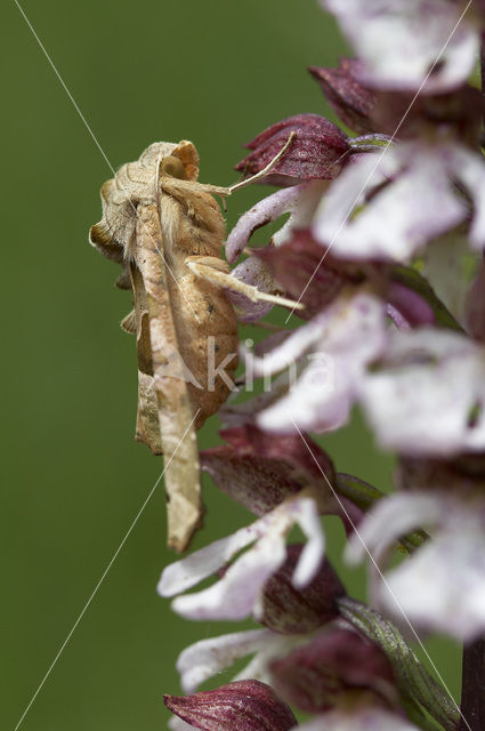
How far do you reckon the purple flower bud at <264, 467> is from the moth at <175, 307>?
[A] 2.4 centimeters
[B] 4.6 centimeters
A

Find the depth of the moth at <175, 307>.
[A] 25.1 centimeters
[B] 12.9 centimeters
B

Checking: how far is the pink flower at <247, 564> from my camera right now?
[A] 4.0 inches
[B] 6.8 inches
A

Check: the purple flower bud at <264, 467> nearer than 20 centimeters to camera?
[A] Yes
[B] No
A

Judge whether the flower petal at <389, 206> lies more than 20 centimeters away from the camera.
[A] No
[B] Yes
A

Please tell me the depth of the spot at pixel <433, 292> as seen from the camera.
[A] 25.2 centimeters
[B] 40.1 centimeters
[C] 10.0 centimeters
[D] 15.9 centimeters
C

